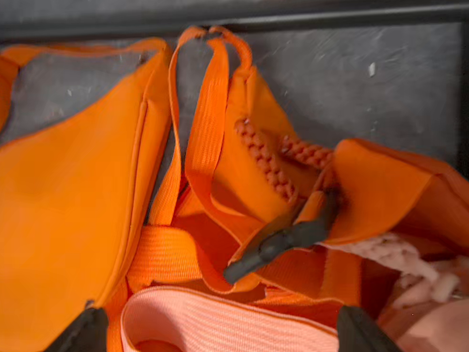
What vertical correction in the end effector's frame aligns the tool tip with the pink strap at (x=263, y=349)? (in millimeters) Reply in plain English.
For the arm to point straight at the pink strap at (x=263, y=349), its up/down shift in the gripper frame is 88 millimeters down.
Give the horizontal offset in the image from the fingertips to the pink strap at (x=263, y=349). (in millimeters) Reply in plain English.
Relative to the jaws, the side-to-side position of the pink strap at (x=263, y=349) is 21 millimeters right.
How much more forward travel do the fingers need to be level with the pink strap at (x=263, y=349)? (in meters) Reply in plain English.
The gripper's remaining advance to be level with the pink strap at (x=263, y=349) is 0.05 meters.
